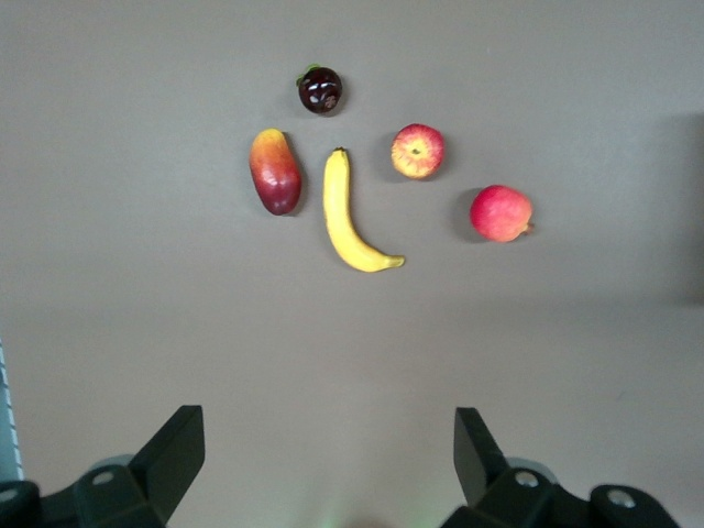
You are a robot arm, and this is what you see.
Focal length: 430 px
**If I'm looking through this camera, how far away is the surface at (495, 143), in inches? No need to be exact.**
24 inches

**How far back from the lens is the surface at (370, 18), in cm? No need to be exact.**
59 centimeters

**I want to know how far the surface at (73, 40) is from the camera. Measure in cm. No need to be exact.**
65 centimeters

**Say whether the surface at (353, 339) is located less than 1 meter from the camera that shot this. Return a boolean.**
true

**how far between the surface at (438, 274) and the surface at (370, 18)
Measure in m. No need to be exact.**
0.38 meters

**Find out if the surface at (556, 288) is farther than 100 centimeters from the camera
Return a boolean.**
false

